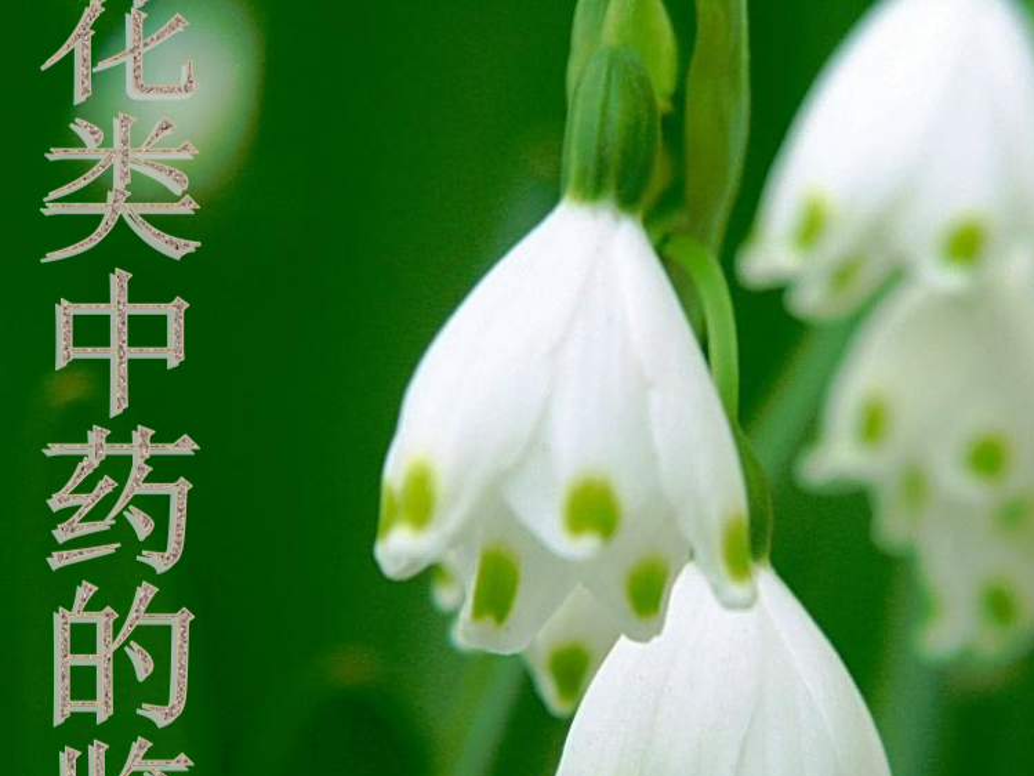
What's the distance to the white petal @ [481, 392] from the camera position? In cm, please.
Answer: around 13.2 cm
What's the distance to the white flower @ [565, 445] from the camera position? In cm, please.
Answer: around 13.0 cm
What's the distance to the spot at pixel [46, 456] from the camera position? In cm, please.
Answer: around 17.7 cm
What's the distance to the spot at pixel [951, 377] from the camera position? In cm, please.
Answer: around 18.8 cm
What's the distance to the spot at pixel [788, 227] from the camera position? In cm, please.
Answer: around 16.2 cm
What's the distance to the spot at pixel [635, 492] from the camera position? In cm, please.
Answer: around 12.9 cm
